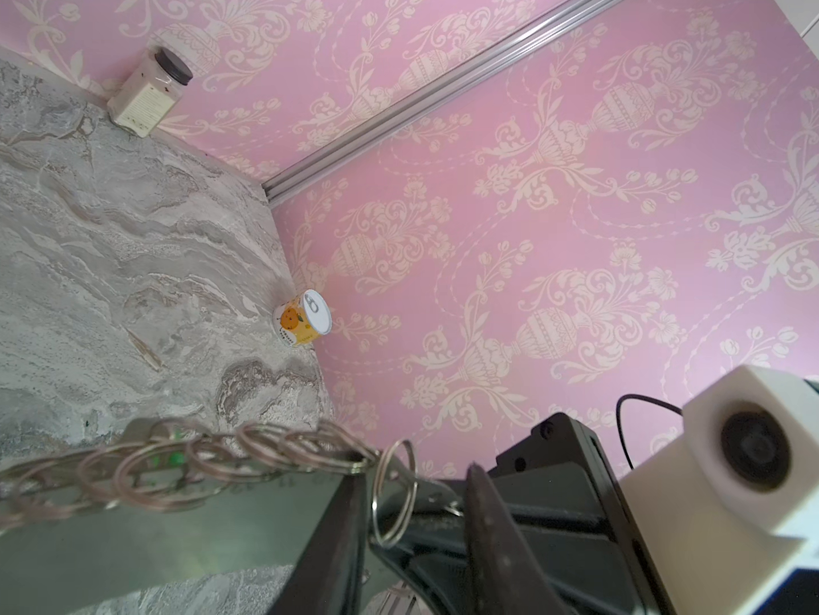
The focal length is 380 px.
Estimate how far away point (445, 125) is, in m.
0.757
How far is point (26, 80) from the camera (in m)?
0.409
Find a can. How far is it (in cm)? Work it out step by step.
Position in the image: (301, 319)
Opposite edges: (277, 332), (327, 307)
Size in pixels = sqrt((327 - 277)^2 + (332 - 307)^2) = 56 px
Actual size ≈ 8.7 cm
Distance = focal length * actual size / size in pixels = 380 * 8.7 / 56 = 59.0 cm
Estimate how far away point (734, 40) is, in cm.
63.3
